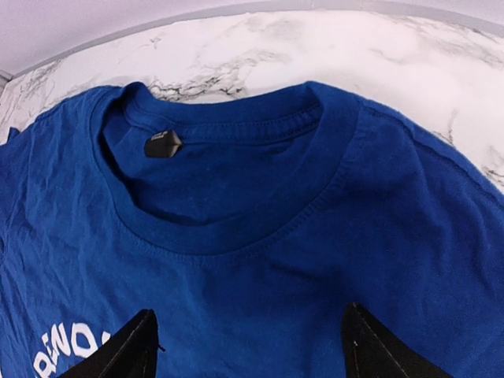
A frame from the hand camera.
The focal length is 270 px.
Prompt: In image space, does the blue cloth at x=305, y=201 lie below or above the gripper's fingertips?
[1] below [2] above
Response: 2

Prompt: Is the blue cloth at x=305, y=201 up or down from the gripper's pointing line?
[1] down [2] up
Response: 2

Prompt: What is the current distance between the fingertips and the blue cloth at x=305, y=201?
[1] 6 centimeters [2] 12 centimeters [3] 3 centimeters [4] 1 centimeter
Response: 1

